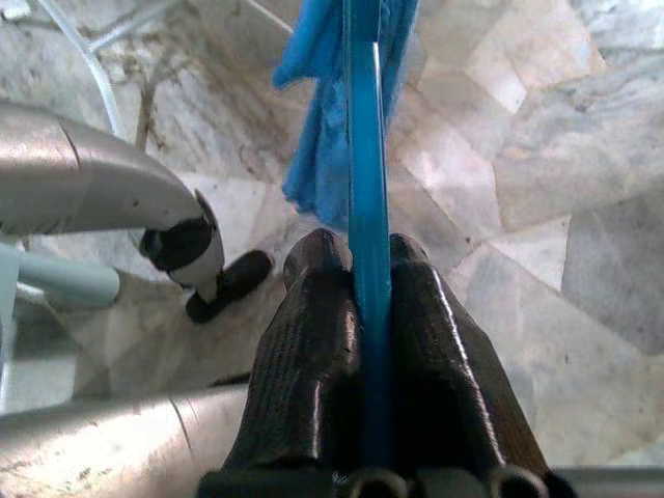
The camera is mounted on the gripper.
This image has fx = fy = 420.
The picture puts the surface at 257,320 at a depth of 30.6in.
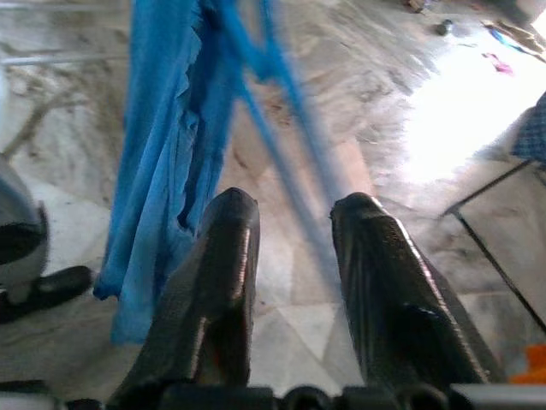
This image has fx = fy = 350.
The picture puts the surface at 259,326 at a depth of 32.8in.
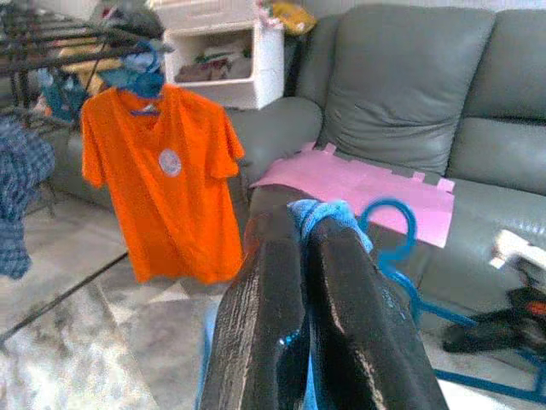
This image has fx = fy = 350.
The picture puts the surface at 30,17 at a depth of 43.9in.
